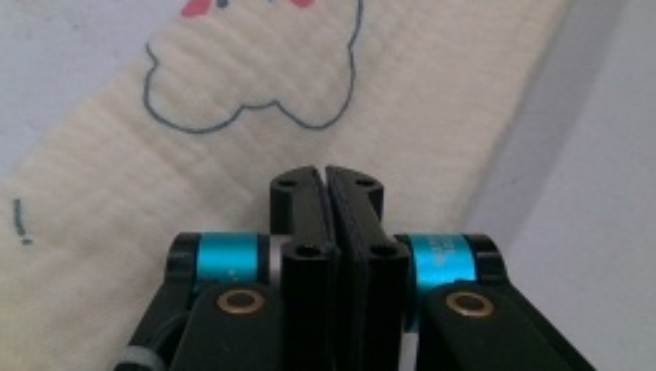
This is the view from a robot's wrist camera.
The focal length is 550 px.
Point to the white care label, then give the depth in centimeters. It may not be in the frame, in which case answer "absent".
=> absent
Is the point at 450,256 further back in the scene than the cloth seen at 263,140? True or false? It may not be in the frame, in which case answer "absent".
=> false
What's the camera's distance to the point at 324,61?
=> 12.5 cm
